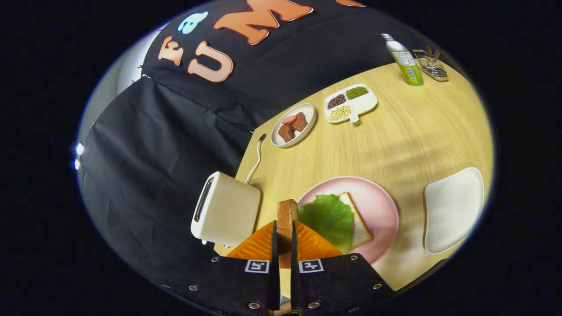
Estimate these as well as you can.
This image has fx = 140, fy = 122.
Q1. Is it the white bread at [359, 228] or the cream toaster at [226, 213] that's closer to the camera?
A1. the white bread

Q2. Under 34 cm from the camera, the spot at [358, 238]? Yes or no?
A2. yes

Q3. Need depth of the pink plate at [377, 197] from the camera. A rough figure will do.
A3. 18 cm

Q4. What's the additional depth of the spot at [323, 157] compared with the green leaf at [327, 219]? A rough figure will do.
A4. 13 cm

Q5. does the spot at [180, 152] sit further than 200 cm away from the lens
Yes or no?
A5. no

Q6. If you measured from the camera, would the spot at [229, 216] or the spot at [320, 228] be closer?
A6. the spot at [320, 228]

